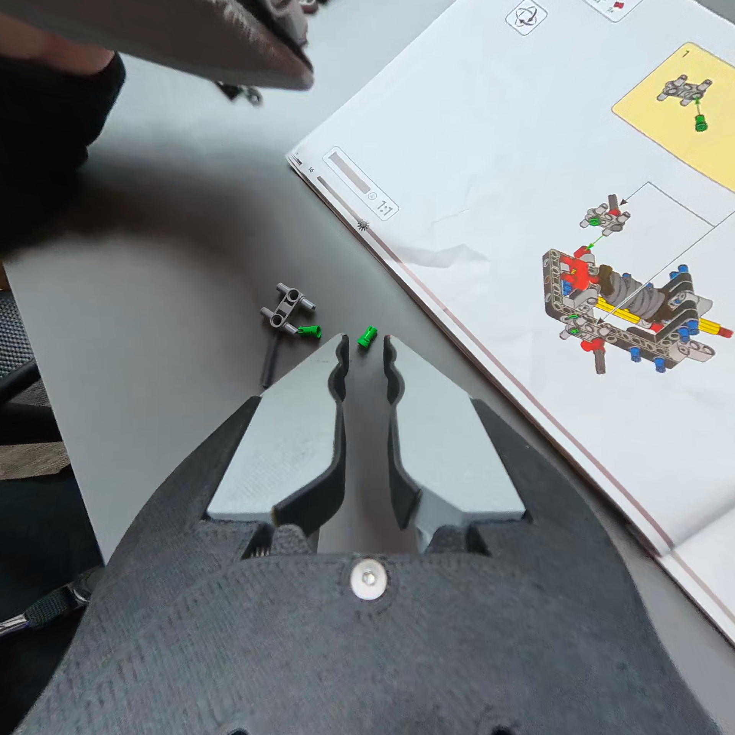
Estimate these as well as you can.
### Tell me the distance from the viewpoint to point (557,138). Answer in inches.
Approx. 6.1 inches

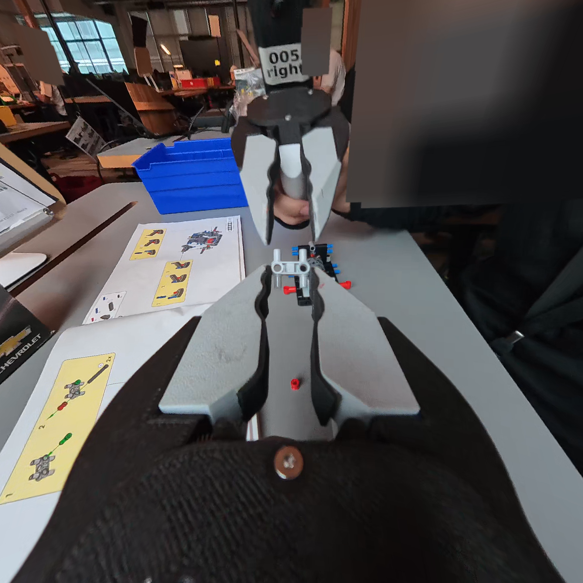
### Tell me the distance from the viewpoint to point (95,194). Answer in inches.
Approx. 25.3 inches

